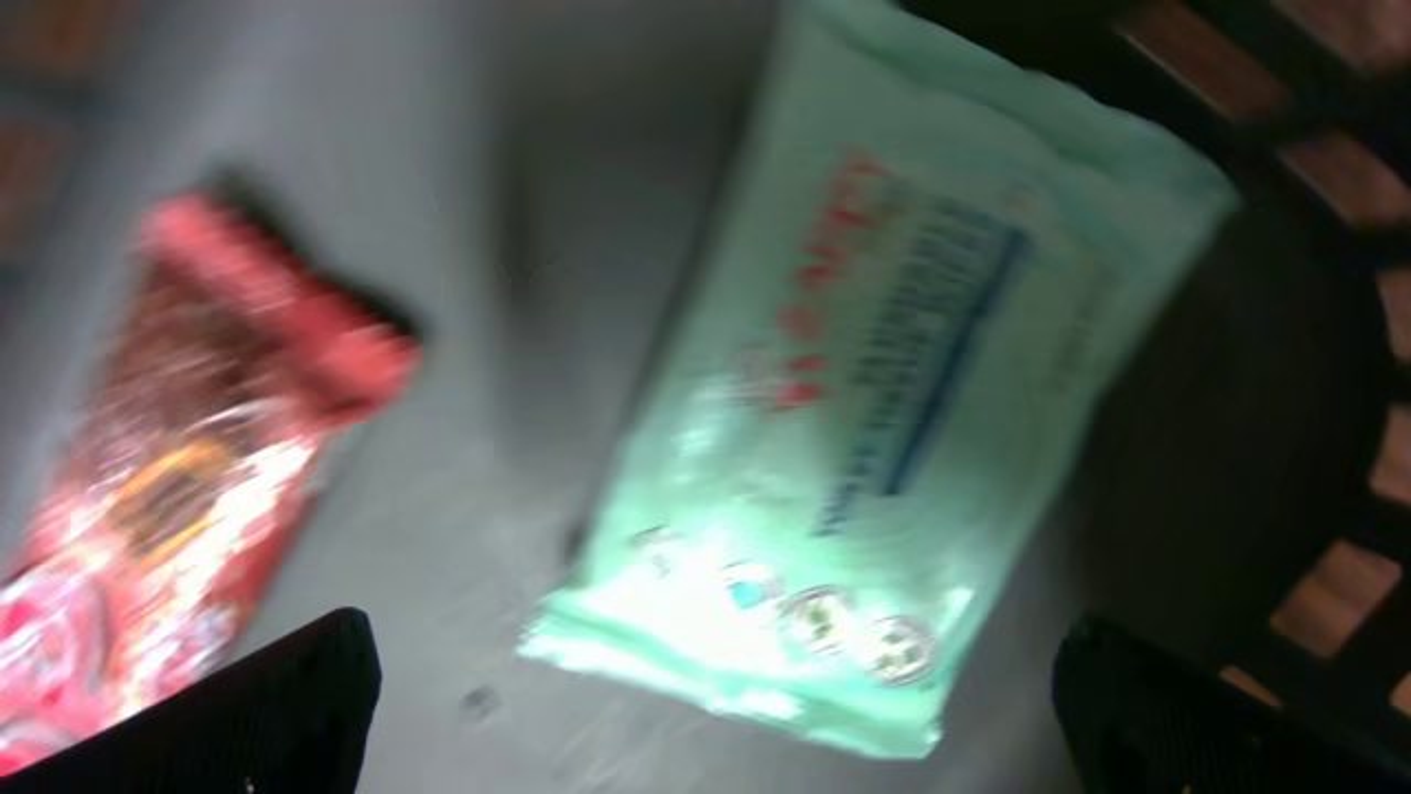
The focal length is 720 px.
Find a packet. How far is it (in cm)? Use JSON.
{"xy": [966, 221], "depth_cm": 12.0}
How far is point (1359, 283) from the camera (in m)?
0.127
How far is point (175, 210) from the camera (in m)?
0.129
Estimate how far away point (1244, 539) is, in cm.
14.2
